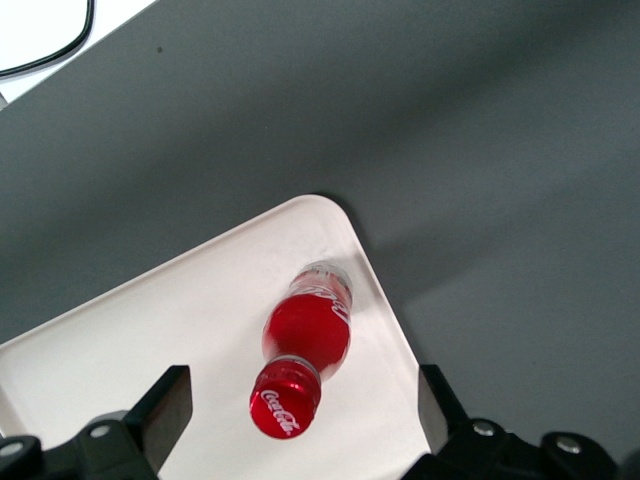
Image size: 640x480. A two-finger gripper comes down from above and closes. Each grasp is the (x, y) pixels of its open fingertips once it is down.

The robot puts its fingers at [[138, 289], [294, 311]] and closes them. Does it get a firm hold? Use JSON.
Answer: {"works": false, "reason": "misses"}

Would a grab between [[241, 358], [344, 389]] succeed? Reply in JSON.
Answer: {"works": true}

